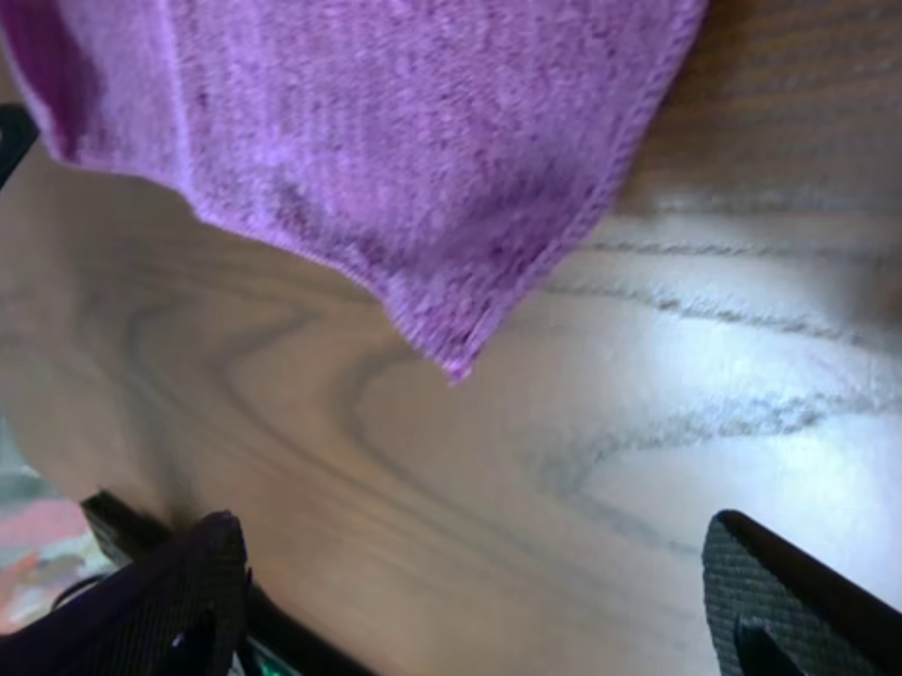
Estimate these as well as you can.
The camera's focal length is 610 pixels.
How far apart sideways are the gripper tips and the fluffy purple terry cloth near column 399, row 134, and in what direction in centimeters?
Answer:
1.7 centimeters left.
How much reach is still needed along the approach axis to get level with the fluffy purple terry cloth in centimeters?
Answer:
8.8 centimeters.
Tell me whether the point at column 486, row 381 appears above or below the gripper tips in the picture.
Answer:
Above.
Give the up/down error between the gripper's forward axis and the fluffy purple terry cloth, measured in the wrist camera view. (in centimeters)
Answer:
5.4 centimeters up.
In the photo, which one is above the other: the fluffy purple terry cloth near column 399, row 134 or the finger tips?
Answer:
The fluffy purple terry cloth near column 399, row 134.
